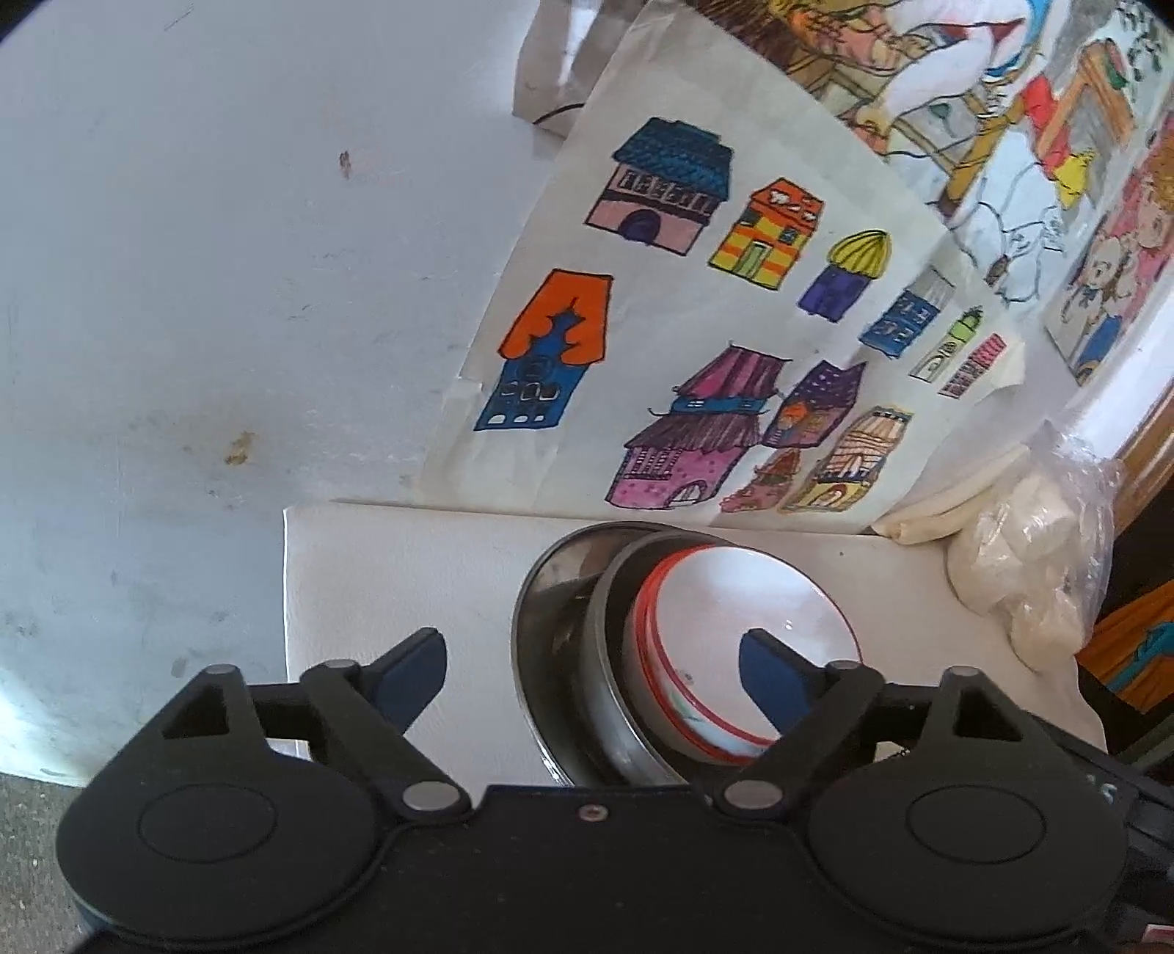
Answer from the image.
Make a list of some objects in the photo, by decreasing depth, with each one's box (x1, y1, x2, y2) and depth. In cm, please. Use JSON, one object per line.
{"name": "paper with house drawings", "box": [418, 1, 1023, 532], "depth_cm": 21.6}
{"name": "orange fabric", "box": [499, 269, 613, 365], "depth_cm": 19.5}
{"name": "white bowl with red rim", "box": [623, 545, 861, 765], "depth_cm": 18.9}

